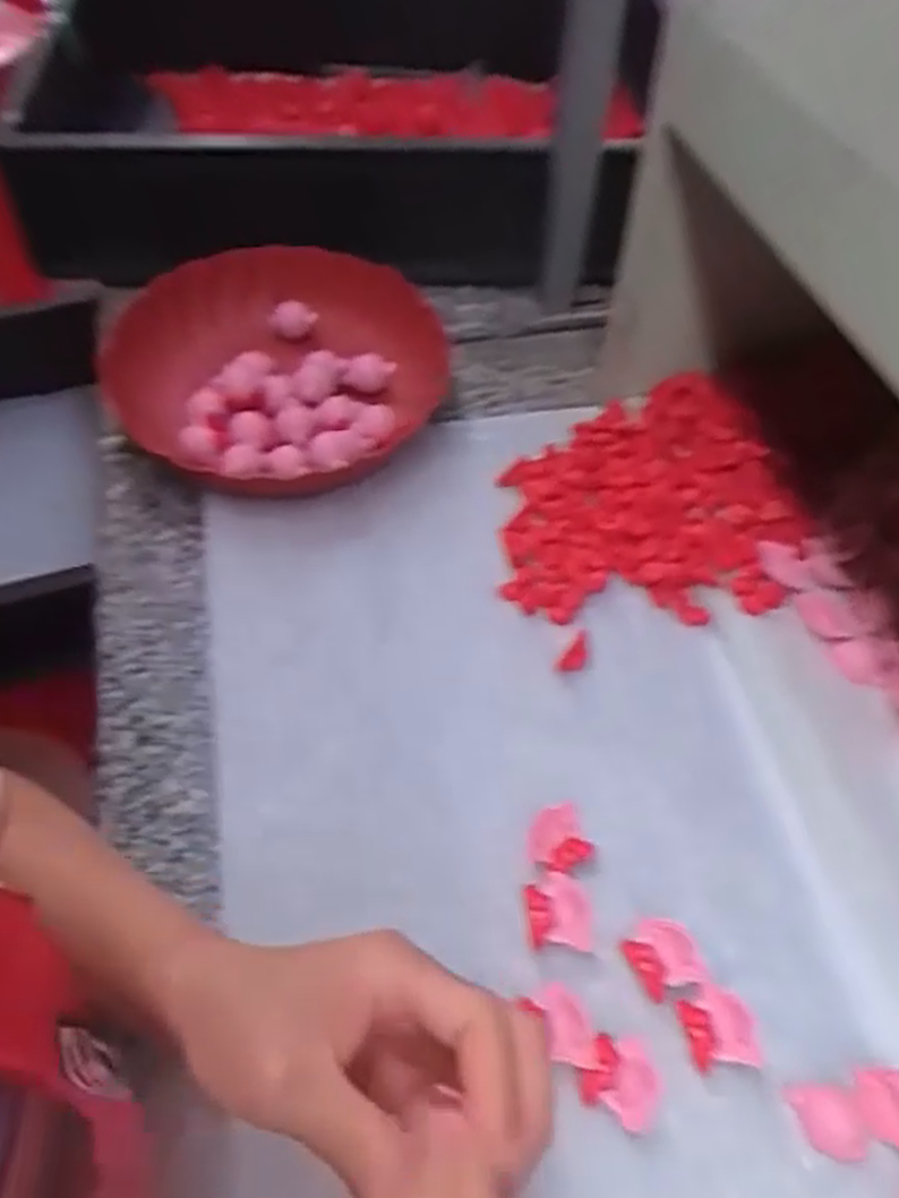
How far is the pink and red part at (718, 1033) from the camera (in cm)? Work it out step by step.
Edge pixels: (706, 983), (736, 1065)
Physical size ≈ 4.1 cm
Size in the image = √((736 - 706)² + (1065 - 983)²) = 87 px
Focal length ≈ 910 px
Distance = focal length · physical size / size in the image = 910 · 4.1 / 87 = 42.9 cm
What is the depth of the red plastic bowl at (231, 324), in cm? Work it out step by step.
Edge pixels: (96, 370), (450, 370)
Physical size ≈ 27.2 cm
Size in the image = 450 - 96 = 354 px
Distance = focal length · physical size / size in the image = 910 · 27.2 / 354 = 69.9 cm
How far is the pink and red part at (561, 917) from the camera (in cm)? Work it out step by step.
Edge pixels: (558, 872), (558, 946)
Physical size ≈ 3.7 cm
Size in the image = 946 - 872 = 74 px
Distance = focal length · physical size / size in the image = 910 · 3.7 / 74 = 45.5 cm
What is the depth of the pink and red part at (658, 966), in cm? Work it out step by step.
Edge pixels: (644, 919), (682, 988)
Physical size ≈ 3.8 cm
Size in the image = √((682 - 644)² + (988 - 919)²) = 79 px
Distance = focal length · physical size / size in the image = 910 · 3.8 / 79 = 43.8 cm
